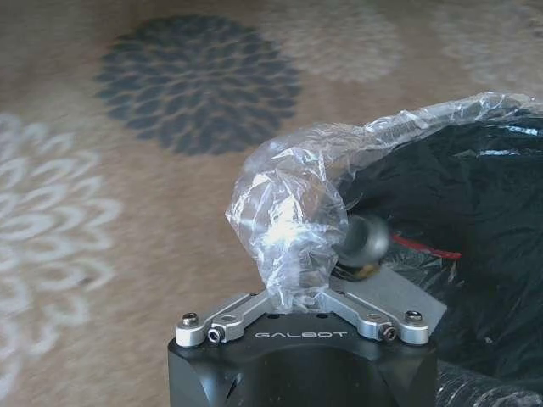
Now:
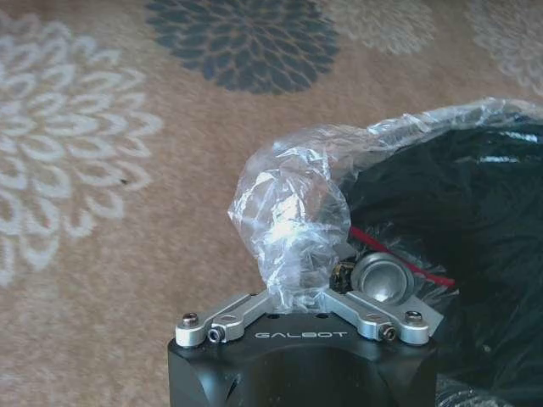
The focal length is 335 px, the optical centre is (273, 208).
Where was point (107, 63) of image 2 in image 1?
[58, 149]
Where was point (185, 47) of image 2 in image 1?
[139, 116]
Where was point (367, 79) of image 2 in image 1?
[334, 116]
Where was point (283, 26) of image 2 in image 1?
[241, 73]
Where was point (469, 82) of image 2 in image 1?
[443, 100]
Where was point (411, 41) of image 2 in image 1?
[378, 65]
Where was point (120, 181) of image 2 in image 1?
[81, 280]
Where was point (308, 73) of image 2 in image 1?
[271, 121]
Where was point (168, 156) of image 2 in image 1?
[129, 243]
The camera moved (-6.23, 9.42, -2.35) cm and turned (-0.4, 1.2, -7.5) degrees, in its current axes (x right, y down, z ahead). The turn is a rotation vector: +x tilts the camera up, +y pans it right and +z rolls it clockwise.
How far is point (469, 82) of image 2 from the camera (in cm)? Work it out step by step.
Same point in image 1: (443, 100)
Lens distortion: small
Corrected for the turn = (443, 100) rotated by (0.4, -1.2, 7.5) degrees = (447, 121)
Parallax in y = 121 - 82 = 39 px
Pixels from centre = 121 - 208 = -87 px
Depth = (focal length * move down - pixels from centre * move ahead) / parallax = (335 * 9.42 - (-87) * (-2.35)) / 39 = (3155.7 - 204.45) / 39 = 2951.25 / 39 = 75.7 cm
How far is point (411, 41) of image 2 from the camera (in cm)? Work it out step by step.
Same point in image 1: (378, 65)
Lens distortion: small
Corrected for the turn = (378, 65) rotated by (0.4, -1.2, 7.5) degrees = (388, 78)
Parallax in y = 78 - 41 = 37 px
Pixels from centre = 78 - 208 = -130 px
Depth = (focal length * move down - pixels from centre * move ahead) / parallax = (335 * 9.42 - (-130) * (-2.35)) / 37 = (3155.7 - 305.5) / 37 = 2850.2 / 37 = 77.0 cm
